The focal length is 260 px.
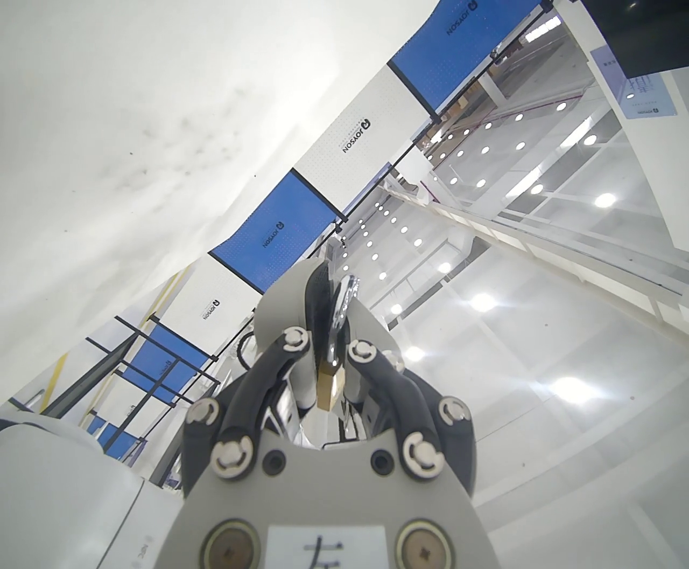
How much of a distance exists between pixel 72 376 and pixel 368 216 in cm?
1338.4

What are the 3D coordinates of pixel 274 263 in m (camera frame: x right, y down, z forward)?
(-0.814, -0.294, 3.456)

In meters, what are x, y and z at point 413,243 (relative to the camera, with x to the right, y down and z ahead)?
(3.537, -1.915, 11.617)

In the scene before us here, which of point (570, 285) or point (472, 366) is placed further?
point (472, 366)

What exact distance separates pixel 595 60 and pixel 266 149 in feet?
12.76

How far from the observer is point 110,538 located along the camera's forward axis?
11.43 inches

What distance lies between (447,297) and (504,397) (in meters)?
3.75

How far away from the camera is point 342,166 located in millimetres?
2910

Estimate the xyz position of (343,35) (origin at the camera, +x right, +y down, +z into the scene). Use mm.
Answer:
(6, -191, 186)

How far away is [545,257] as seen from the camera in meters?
7.09

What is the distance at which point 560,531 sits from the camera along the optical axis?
4.69m

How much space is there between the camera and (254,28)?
0.10 metres

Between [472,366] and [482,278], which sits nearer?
[472,366]

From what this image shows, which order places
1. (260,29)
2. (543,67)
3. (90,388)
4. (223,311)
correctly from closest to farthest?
(260,29)
(90,388)
(223,311)
(543,67)

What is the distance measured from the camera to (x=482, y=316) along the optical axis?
8.11 m

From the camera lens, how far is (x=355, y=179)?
2961 millimetres

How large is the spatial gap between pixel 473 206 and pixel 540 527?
9832mm

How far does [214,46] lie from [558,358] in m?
8.38

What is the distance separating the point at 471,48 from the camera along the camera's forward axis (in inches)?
93.28

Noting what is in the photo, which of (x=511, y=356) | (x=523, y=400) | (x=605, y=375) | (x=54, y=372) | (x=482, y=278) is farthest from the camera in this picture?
(x=482, y=278)

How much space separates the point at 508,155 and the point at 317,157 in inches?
418.20

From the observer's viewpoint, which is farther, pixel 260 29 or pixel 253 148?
pixel 253 148

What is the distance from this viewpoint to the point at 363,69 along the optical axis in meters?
0.35
